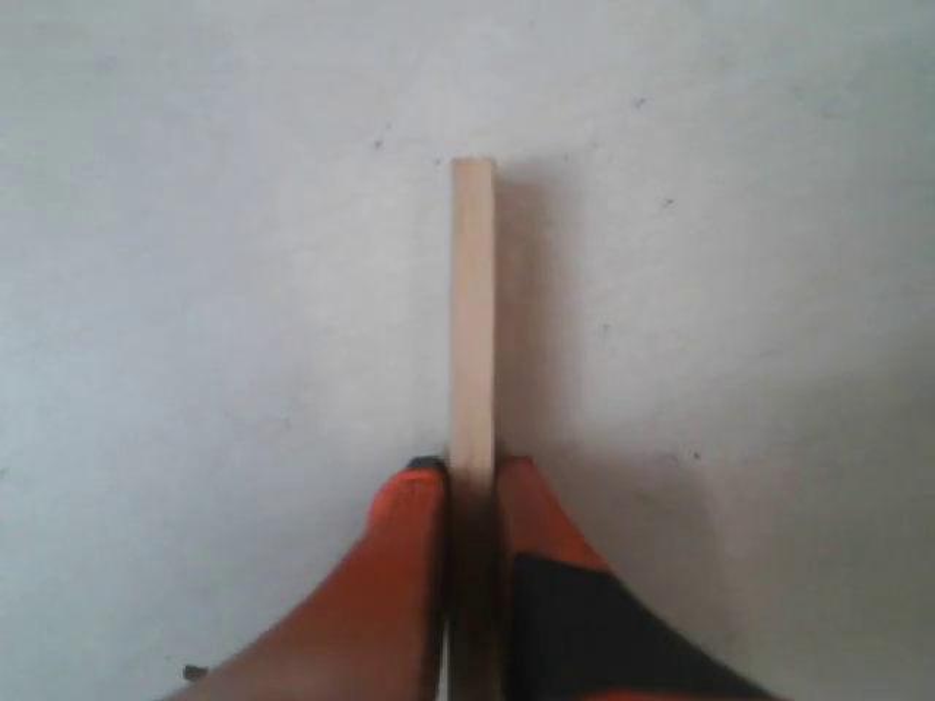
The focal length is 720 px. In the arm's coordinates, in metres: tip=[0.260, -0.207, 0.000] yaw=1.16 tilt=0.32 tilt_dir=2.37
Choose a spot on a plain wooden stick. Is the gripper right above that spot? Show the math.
Plain wooden stick: at (472, 671)
Going straight down, the gripper lands at: (469, 496)
Gap right in the image ≈ -0.003 m
Gap up in the image ≈ -0.016 m
Image right, in the arm's axes = (cos(yaw), sin(yaw)) = (cos(1.16), sin(1.16)) = (0.399, 0.917)
Image up, in the arm's axes = (-sin(yaw), cos(yaw)) = (-0.917, 0.399)
Move = gap right × image right + gap up × image up = -0.003 × (0.399, 0.917) + (-0.016) × (-0.917, 0.399) = (0.013, -0.009) m
Goal = tip + move = (0.260, -0.207) + (0.013, -0.009) = (0.273, -0.216) m
Length of the move = √(0.013² + (-0.009)²) = 0.016 m
Lined up (within 0.02 m)? 0.016 < 0.02, so yes
